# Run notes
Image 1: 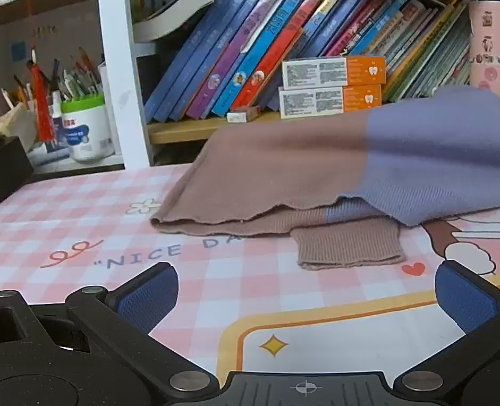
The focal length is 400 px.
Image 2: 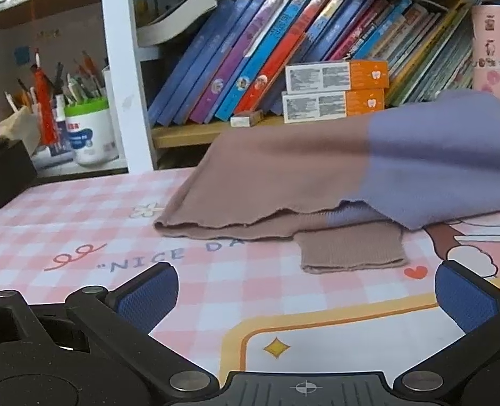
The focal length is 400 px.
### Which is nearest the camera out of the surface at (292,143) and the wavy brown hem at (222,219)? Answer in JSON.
{"answer": "wavy brown hem at (222,219)"}

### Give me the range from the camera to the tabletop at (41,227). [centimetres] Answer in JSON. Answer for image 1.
{"answer_cm": 38.9}

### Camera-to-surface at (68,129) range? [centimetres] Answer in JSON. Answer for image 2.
{"answer_cm": 58.9}

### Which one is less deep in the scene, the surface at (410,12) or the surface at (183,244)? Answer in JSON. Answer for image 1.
{"answer": "surface at (183,244)"}

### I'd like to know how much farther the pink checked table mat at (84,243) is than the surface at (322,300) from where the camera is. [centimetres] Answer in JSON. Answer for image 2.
{"answer_cm": 11.6}

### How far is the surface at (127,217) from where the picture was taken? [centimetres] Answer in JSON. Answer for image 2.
{"answer_cm": 39.9}

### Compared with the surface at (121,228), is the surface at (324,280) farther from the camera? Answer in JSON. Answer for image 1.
{"answer": false}

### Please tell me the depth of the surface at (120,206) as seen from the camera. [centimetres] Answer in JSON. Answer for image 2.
{"answer_cm": 43.0}

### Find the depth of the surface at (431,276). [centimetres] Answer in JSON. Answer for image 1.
{"answer_cm": 23.4}

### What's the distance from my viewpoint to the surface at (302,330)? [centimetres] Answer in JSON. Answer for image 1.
{"answer_cm": 21.3}

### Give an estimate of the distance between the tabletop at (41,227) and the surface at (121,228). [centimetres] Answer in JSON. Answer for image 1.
{"answer_cm": 10.6}

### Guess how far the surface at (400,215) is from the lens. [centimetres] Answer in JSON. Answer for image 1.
{"answer_cm": 28.7}

